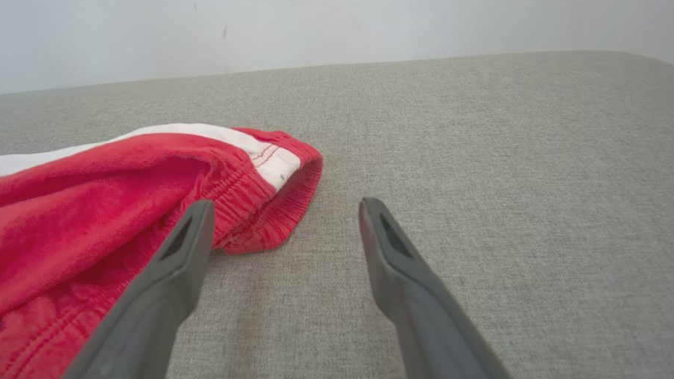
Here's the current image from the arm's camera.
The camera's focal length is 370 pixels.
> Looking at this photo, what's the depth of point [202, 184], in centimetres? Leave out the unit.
14.9
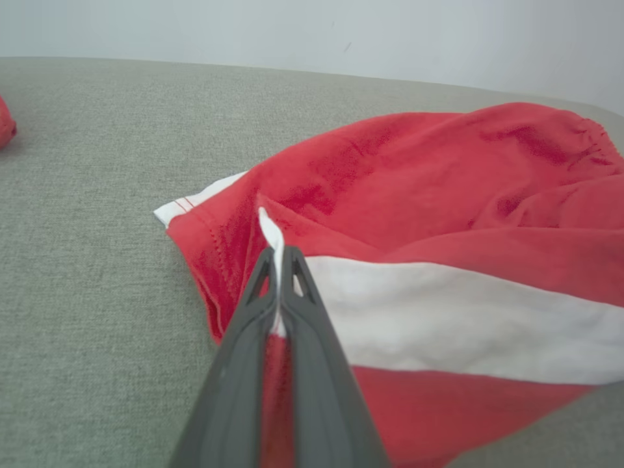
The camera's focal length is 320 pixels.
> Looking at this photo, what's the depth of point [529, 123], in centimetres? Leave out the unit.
24.8
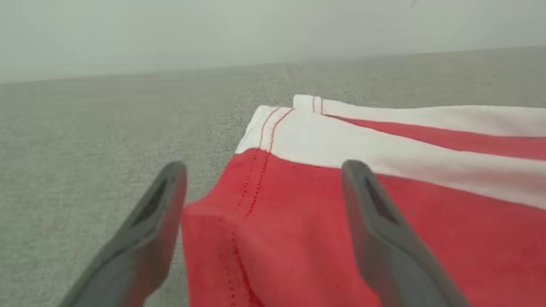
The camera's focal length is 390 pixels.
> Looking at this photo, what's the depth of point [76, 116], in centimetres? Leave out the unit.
23.5
